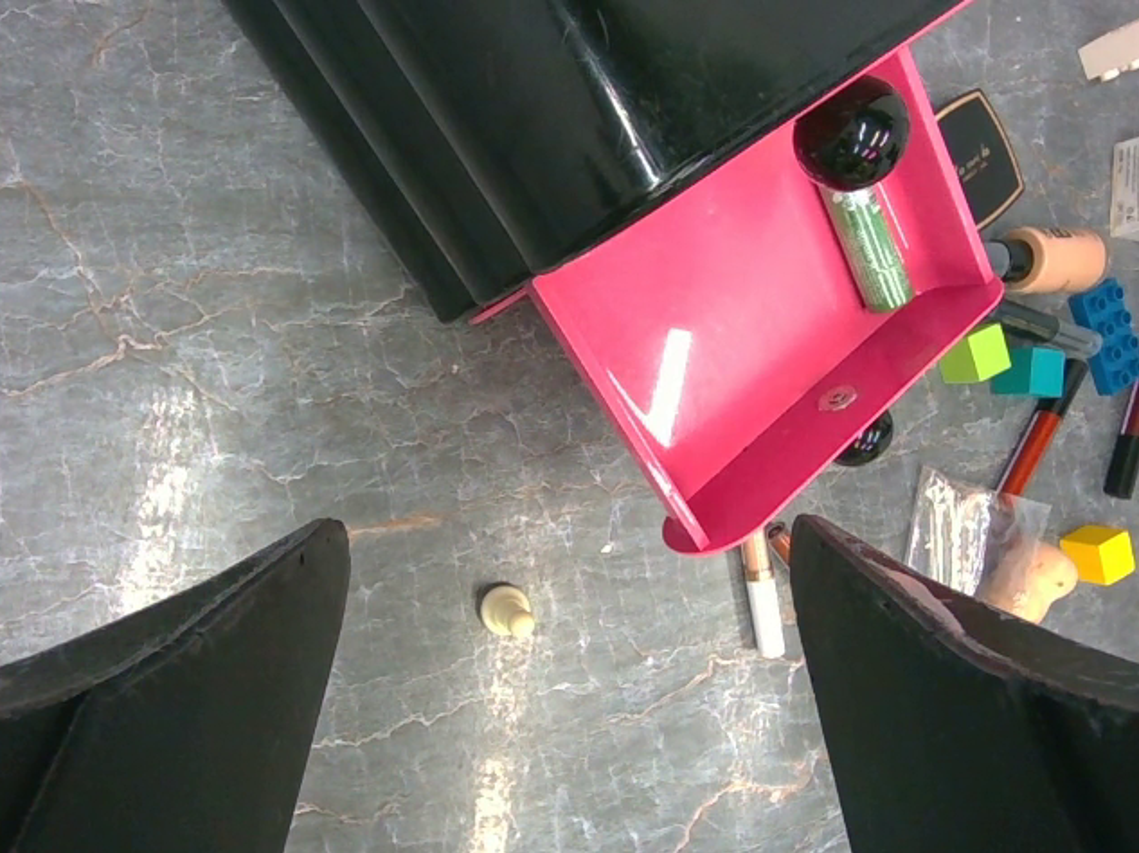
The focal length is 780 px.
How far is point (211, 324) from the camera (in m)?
0.30
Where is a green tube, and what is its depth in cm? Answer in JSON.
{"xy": [878, 270], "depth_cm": 31.1}
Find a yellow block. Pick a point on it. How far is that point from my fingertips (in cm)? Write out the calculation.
Where the fingertips would meet: at (565, 532), depth ~ 14.9 cm
Yellow block: at (1100, 549), depth ~ 43.7 cm
Ahead = object depth - fingertip depth = 43.7 - 14.9 = 28.8 cm
Right of the fingertips ~ 29.9 cm
Down from the fingertips ~ 4.7 cm
Straight-line distance = sqrt(ahead**2 + right**2 + down**2) = sqrt(28.8**2 + 29.9**2 + 4.7**2) = 41.8 cm
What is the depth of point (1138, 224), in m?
0.46
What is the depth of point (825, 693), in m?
0.13
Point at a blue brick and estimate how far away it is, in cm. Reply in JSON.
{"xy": [1116, 368], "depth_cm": 46.0}
